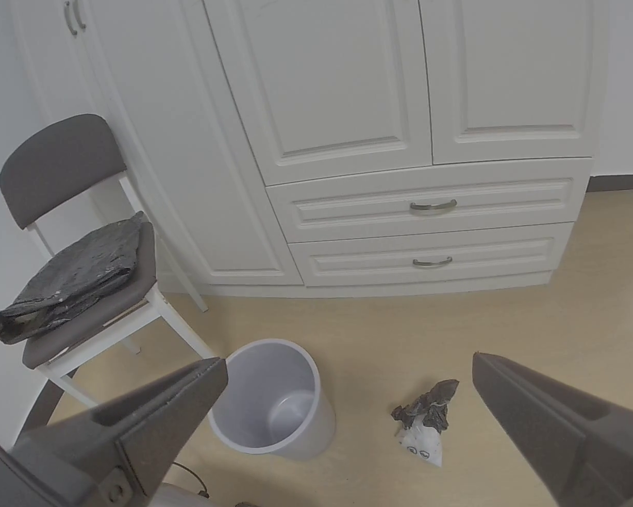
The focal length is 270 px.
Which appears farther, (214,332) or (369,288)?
(214,332)

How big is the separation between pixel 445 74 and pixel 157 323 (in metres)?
1.279

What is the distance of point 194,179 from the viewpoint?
680mm

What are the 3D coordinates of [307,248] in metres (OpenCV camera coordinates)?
(-0.026, -0.015, 0.764)

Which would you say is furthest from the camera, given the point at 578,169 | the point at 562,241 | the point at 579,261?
the point at 579,261

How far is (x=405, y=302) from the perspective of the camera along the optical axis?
2.692ft

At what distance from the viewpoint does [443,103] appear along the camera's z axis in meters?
0.430

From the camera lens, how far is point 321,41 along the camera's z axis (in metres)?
0.401

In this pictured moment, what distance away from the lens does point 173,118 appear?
1.863ft

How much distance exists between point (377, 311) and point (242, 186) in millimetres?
546

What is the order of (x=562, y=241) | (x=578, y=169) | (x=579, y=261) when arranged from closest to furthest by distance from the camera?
(x=578, y=169) → (x=562, y=241) → (x=579, y=261)

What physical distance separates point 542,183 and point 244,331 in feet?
3.205

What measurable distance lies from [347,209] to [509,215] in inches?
16.06

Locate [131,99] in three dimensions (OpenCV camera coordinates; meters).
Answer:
(-0.490, -0.379, 0.548)

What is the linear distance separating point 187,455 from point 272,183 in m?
0.770

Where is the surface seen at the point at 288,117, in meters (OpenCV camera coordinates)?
(-0.063, -0.283, 0.518)

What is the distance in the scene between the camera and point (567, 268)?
68.8cm

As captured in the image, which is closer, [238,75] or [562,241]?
[238,75]

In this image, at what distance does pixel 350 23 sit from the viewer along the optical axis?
37.0 cm

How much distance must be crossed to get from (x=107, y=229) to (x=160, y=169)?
229mm

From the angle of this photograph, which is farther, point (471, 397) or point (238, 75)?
point (471, 397)

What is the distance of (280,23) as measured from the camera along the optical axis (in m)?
0.391

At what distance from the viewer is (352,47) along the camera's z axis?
399mm
